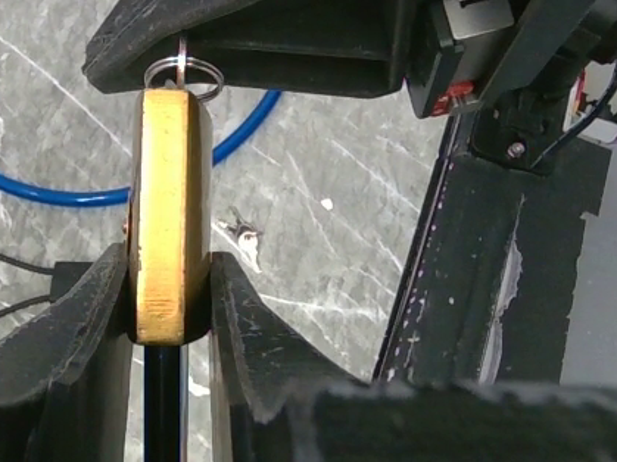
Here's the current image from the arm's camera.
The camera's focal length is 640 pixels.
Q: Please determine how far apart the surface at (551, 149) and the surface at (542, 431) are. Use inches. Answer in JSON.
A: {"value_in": 22.1}
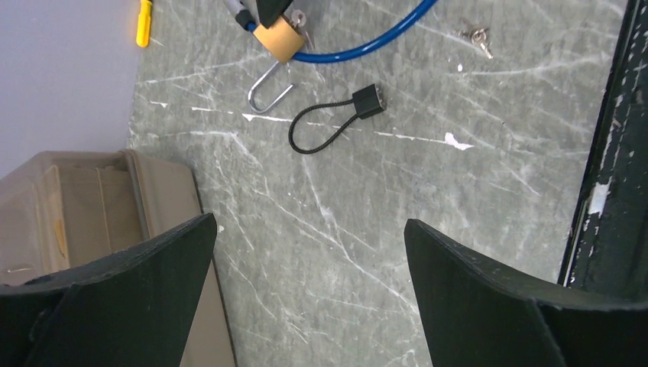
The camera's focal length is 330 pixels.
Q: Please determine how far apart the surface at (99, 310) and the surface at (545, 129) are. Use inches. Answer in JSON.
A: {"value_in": 15.2}
